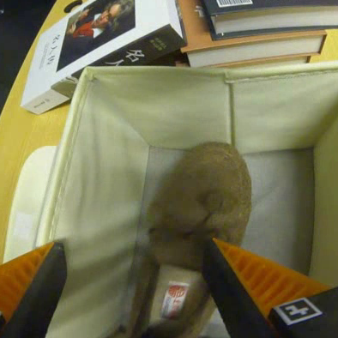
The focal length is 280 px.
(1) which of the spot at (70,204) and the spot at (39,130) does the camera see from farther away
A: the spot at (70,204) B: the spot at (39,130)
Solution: B
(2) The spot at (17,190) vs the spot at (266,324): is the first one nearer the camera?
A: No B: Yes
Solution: A
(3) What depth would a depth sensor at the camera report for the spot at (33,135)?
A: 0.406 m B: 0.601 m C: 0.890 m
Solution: A
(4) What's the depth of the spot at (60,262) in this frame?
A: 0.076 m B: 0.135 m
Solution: B
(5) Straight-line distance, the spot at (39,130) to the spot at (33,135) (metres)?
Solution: 0.016 m
